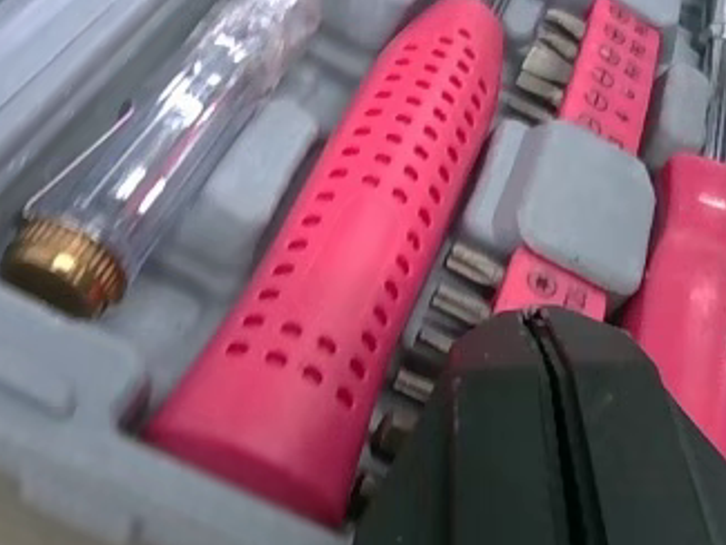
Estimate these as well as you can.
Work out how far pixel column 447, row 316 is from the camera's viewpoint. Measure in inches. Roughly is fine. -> 5
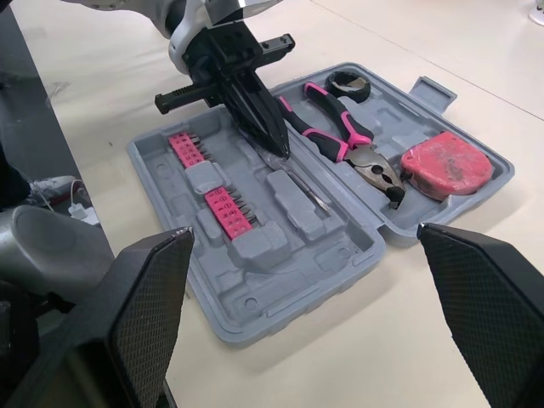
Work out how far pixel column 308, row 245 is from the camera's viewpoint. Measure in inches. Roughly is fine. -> 9
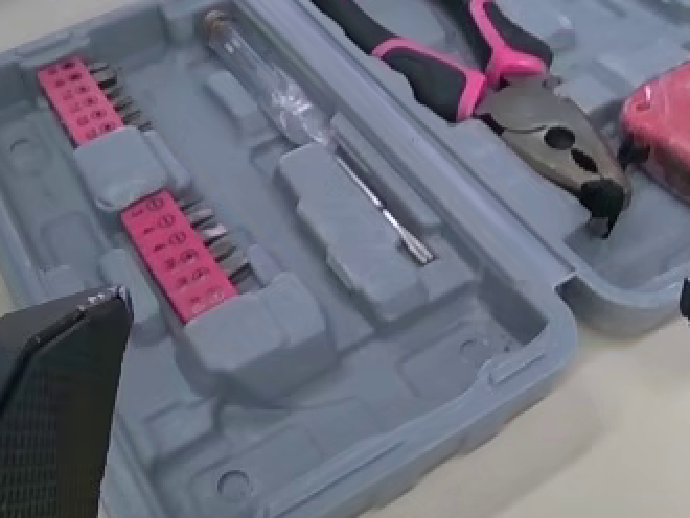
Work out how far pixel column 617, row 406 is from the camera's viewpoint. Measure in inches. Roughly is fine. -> 8
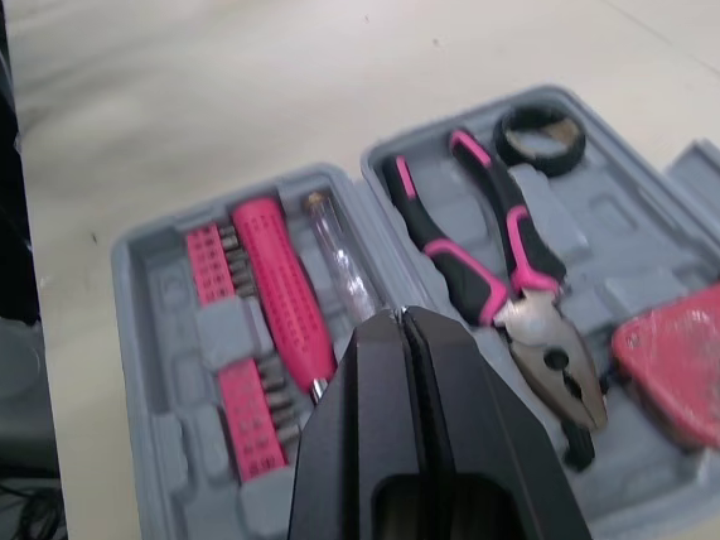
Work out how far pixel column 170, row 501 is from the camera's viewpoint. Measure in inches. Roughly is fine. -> 7
